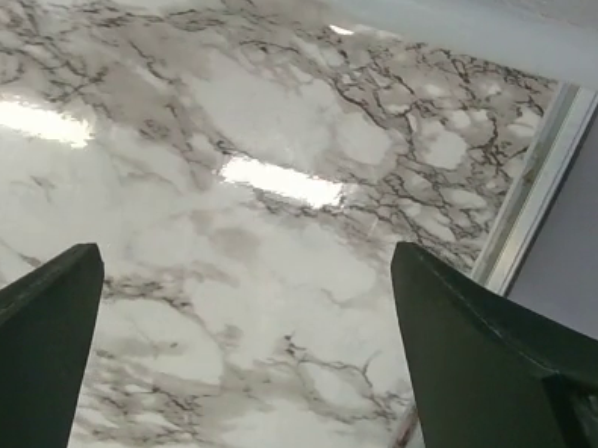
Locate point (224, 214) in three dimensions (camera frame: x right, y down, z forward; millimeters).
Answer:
(-42, -6, 333)

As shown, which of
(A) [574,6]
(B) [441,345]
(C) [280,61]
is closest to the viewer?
(B) [441,345]

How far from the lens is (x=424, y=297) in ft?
0.409

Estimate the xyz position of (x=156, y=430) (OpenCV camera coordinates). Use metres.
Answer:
(-0.094, 0.135, 0.395)

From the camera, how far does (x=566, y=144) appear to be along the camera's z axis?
33.6 cm

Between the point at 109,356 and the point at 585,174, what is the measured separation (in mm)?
307

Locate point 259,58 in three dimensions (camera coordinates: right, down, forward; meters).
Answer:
(-0.020, -0.085, 0.298)

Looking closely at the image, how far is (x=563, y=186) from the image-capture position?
35.9cm

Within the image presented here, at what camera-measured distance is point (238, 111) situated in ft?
1.015

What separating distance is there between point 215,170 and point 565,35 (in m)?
0.186

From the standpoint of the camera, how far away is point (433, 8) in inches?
7.53

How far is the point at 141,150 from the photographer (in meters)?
0.317

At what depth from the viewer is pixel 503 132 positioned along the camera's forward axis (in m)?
0.319

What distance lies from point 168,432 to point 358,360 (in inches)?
5.27

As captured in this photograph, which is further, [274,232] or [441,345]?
[274,232]

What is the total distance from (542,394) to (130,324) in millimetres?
320

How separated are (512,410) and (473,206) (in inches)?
10.49

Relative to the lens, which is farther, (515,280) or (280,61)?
(515,280)

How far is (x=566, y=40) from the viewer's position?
0.200m

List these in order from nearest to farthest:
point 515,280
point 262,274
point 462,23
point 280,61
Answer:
1. point 462,23
2. point 280,61
3. point 262,274
4. point 515,280

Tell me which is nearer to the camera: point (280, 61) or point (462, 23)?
point (462, 23)

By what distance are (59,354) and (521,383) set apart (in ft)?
0.286

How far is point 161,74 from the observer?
300mm
